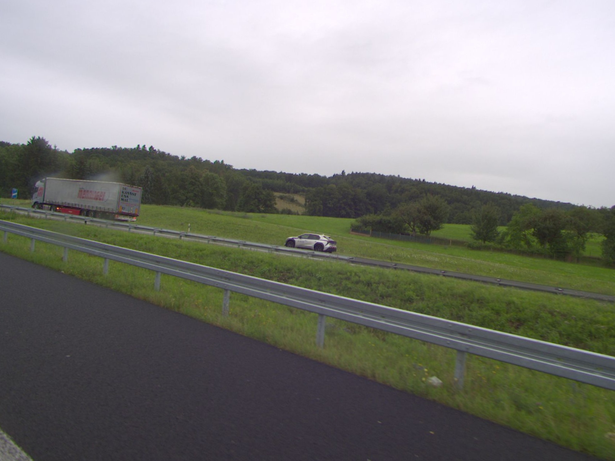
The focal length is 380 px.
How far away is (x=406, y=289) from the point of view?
28.9ft

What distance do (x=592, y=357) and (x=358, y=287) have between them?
15.5ft

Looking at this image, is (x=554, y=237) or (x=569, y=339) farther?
(x=554, y=237)

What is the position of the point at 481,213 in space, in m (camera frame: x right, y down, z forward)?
(27.21, -2.56, 57.48)

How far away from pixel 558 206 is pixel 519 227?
6.91 meters

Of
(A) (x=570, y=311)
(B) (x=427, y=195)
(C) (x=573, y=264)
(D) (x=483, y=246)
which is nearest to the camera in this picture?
(A) (x=570, y=311)

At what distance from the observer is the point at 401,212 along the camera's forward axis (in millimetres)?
52506

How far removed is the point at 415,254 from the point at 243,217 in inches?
1192

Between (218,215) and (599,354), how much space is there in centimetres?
5181

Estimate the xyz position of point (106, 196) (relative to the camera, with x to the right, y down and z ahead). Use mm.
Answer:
(-20739, -3410, 40996)

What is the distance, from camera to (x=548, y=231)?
5018 cm

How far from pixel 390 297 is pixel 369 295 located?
0.51 meters

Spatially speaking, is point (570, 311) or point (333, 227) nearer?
point (570, 311)

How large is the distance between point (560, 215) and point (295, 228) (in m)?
38.0

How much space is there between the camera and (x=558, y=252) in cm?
5143

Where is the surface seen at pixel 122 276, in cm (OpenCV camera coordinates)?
(-412, 100, 878)

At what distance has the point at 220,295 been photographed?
8.40m

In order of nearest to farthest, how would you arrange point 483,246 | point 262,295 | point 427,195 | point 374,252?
point 262,295, point 374,252, point 483,246, point 427,195

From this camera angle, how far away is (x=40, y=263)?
394 inches

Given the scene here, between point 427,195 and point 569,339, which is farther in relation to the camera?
point 427,195

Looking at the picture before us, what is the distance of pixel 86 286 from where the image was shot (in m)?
7.71

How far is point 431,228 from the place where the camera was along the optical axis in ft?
184

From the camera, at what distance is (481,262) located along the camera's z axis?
120 ft
